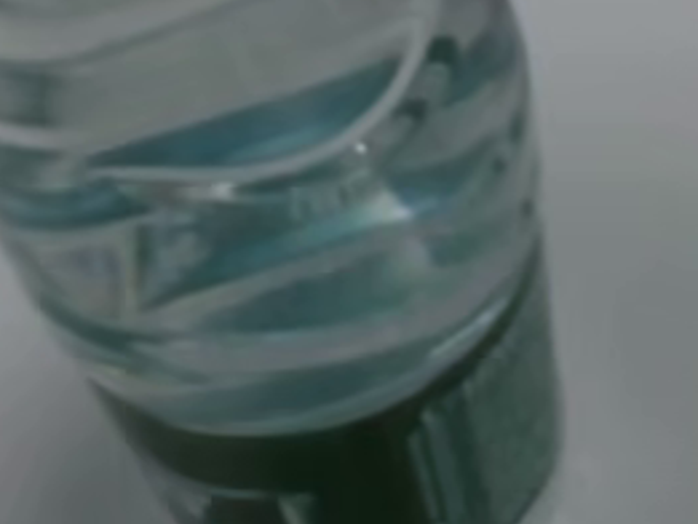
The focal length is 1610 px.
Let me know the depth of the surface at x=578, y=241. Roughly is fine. Approximately 28 cm.
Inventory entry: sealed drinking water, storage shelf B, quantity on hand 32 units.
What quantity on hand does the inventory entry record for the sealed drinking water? 32 units
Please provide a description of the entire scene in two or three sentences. A transparent container resembling a bottle, with bluish-green tones and a dark band around its lower portion, fills most of the view. It appears tilted against a plain grey background. The image is somewhat blurry.
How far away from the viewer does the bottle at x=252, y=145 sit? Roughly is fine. Approximately 15 cm.
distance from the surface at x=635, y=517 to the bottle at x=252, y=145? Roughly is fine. Approximately 13 cm.
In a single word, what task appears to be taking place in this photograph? Unclear
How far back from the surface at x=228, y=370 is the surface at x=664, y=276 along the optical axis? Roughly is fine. Approximately 11 cm.
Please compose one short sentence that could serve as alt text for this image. A blurry close-up of a clear, teal-tinted bottle with a dark lower band on a grey background.
